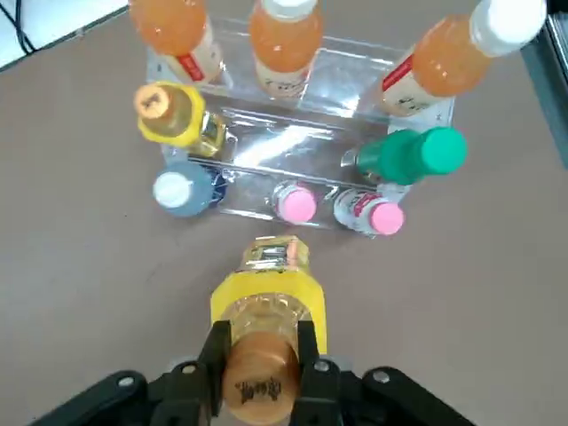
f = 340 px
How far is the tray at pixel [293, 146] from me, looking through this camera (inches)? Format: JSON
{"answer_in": 20.3}
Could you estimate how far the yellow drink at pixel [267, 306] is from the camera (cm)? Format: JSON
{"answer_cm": 16.4}
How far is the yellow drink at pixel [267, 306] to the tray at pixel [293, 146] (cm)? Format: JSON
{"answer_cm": 38.1}
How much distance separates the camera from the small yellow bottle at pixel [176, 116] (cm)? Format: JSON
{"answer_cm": 30.7}
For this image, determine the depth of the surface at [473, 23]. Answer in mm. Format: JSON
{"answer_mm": 238}
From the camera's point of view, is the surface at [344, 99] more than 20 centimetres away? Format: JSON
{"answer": true}
